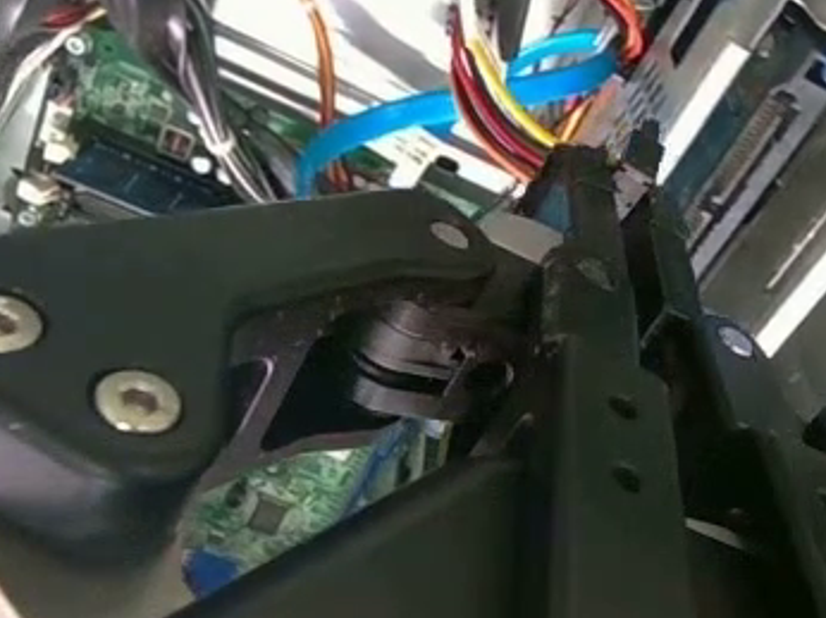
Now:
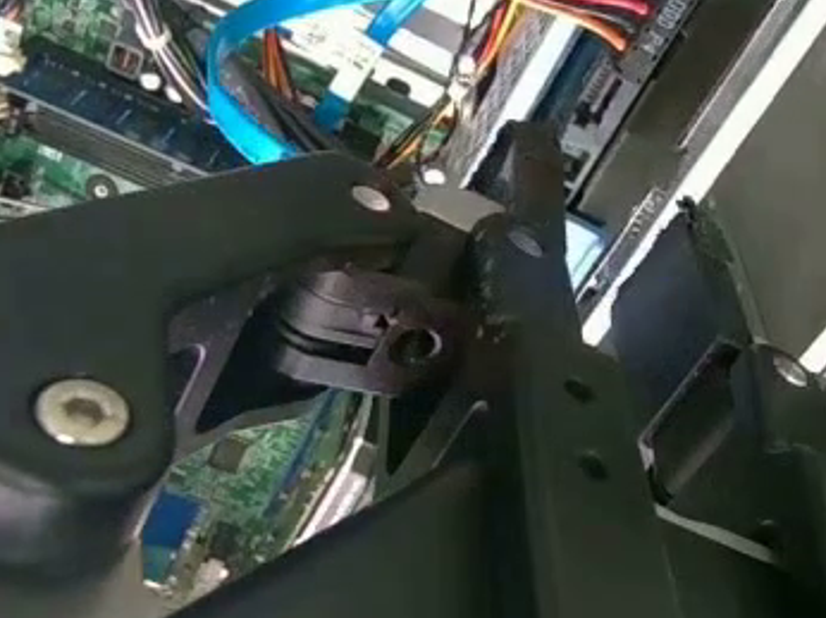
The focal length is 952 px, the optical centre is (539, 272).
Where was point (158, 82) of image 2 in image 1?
[209, 165]
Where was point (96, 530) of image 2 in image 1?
on the gripper
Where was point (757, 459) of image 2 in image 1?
on the gripper
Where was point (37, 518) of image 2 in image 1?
on the gripper
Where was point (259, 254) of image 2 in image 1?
on the gripper
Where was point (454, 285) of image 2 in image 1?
moved
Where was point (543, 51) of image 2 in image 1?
hidden
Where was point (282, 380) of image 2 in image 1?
on the gripper
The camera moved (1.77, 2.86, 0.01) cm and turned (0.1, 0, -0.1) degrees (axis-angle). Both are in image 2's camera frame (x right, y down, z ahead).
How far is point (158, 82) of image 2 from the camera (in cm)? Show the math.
Match in image 1: (209, 165)
Lens distortion: small
Corrected for the turn = (209, 165) rotated by (-0.1, 0, 0.1) degrees = (209, 166)
Shift in y = 166 − 82 = 84 px
Pixels from centre = 166 − 272 = -106 px
Depth = (focal length × move down − pixels from centre × move ahead) / shift = (952 × 2.86 − (-106) × 0.01) / 84 = (2722.72 − (-1.06)) / 84 = 2723.78 / 84 = 32.4 cm
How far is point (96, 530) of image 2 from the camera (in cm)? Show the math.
Match in image 1: it moves with the camera, so can't triangulate
Depth ≈ 6.4 cm
